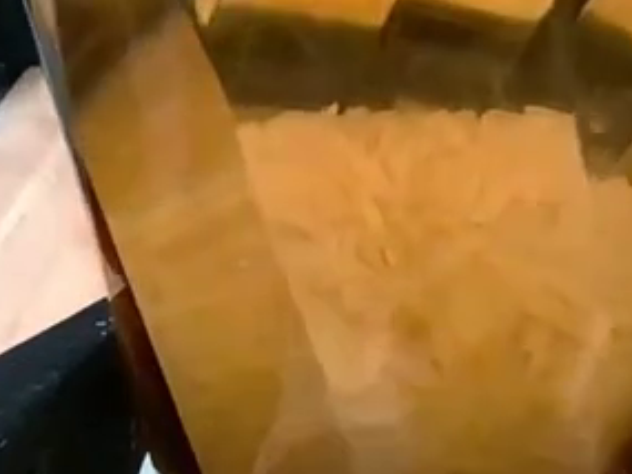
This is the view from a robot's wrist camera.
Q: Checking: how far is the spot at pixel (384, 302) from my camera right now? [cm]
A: Approximately 6.7 centimetres.
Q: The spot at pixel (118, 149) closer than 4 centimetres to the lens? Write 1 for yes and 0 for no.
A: 0
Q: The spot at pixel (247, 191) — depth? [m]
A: About 0.063 metres.
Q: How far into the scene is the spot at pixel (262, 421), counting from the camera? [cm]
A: 7.7 centimetres.
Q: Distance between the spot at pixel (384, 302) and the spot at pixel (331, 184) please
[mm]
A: Roughly 13 millimetres in a straight line.
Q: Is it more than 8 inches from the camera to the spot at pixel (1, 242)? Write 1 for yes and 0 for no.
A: 1
